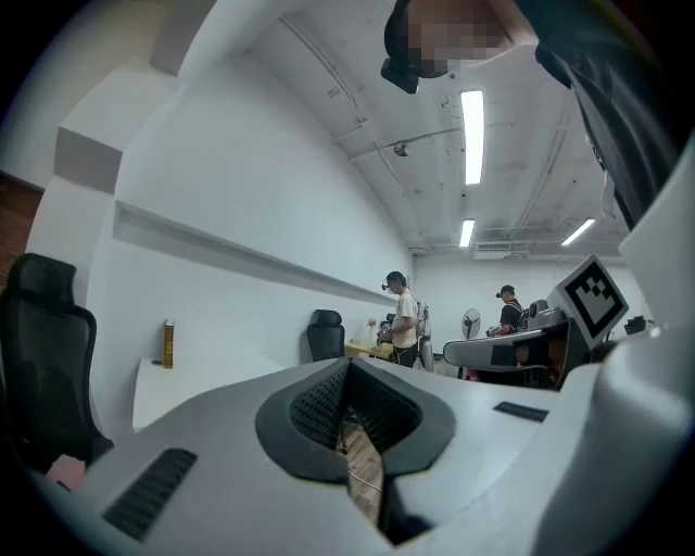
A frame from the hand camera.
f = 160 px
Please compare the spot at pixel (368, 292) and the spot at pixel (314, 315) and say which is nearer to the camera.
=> The spot at pixel (314, 315).
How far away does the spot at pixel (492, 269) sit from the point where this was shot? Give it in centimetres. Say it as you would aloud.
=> Three hundred seventy centimetres.
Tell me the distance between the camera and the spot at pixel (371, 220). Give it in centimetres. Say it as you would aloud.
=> Two hundred thirty-eight centimetres.
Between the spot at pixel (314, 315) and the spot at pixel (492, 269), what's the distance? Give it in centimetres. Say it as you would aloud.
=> Four hundred eighty-three centimetres.
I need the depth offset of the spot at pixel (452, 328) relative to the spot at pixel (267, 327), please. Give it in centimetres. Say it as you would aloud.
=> Two hundred seventy centimetres.
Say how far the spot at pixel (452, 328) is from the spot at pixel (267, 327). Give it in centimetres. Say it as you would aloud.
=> Four hundred forty-four centimetres.
